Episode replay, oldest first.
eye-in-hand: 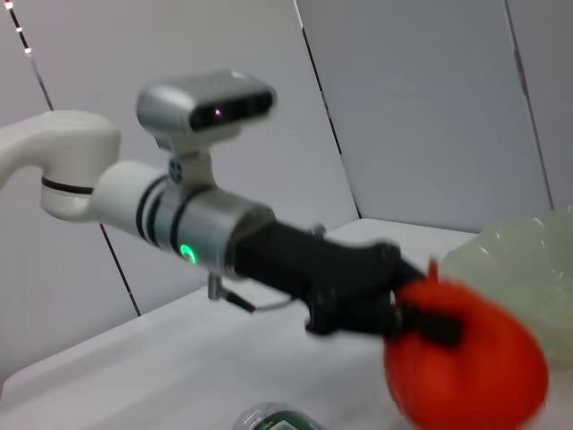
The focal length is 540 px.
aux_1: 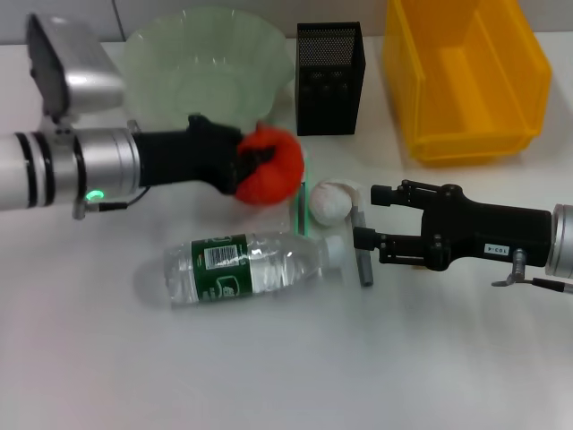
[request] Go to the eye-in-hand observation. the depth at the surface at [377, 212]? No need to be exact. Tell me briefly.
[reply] It's 893mm away.
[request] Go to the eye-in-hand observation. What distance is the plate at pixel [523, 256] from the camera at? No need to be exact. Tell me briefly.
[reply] Depth: 507mm.
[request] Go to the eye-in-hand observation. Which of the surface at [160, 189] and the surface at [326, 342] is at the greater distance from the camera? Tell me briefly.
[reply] It's the surface at [326, 342].
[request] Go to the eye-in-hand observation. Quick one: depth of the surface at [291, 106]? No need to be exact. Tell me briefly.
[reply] The camera is 876mm from the surface at [291, 106].
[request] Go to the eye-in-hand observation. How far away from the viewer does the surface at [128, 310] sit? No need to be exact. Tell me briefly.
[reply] 816mm from the camera.
